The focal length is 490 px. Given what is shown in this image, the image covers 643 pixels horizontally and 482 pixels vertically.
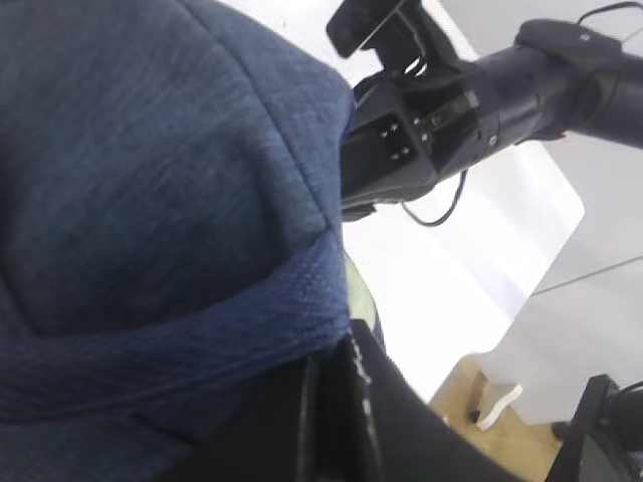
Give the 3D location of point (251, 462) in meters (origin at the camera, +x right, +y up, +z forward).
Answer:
(-0.009, -0.031, 0.064)

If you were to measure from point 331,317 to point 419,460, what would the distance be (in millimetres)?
32

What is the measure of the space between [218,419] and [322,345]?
0.082 ft

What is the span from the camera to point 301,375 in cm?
8.8

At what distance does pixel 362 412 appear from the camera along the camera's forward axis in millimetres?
78

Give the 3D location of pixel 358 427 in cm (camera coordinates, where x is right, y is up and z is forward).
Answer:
(0.5, -3.0, 7.5)

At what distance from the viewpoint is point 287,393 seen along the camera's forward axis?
8.3cm

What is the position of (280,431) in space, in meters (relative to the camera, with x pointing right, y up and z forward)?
(-0.006, -0.030, 0.072)

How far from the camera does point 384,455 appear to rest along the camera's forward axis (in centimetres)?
6.6

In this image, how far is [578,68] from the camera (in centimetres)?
31.5

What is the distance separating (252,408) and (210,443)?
0.035 ft

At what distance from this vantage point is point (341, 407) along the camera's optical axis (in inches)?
3.55

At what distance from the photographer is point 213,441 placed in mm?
70

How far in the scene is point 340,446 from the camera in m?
0.09

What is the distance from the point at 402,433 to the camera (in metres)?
0.07
